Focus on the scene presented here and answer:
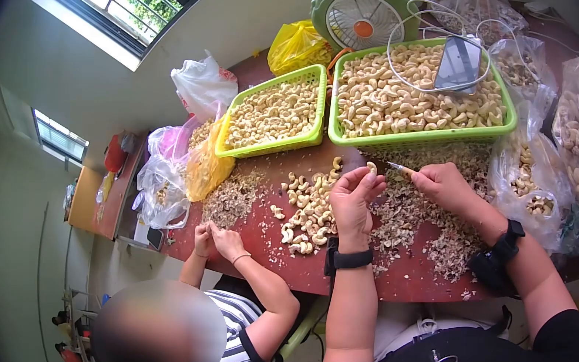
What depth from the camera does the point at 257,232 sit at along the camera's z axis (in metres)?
0.532

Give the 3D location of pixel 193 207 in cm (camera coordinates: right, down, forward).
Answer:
(-33.1, 8.9, 73.2)

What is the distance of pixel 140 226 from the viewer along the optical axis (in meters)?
1.586

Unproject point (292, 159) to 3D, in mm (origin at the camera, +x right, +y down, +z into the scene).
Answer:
(8, -53, 564)

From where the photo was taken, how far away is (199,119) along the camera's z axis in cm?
85.9

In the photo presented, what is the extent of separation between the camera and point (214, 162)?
0.643m

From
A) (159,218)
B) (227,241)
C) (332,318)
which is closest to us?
(332,318)

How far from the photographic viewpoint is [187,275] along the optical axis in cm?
56.5

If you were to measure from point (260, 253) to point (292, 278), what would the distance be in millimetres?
107

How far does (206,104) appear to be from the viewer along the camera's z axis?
0.830 m

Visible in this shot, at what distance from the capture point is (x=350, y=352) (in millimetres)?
262

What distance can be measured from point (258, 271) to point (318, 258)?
0.404 ft

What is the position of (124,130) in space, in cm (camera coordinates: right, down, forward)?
(-152.5, -47.8, 166.1)

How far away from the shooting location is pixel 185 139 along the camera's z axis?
35.86 inches

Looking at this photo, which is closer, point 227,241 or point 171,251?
point 227,241

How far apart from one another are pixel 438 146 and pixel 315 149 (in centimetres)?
28.5

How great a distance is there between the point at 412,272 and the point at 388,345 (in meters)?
0.173

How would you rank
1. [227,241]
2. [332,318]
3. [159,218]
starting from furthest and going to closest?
[159,218] → [227,241] → [332,318]

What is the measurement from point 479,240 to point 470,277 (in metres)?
0.062

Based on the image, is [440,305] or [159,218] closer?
[440,305]

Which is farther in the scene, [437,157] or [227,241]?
[227,241]

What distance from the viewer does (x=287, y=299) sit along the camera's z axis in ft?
1.308

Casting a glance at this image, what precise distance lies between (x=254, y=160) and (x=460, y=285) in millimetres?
579
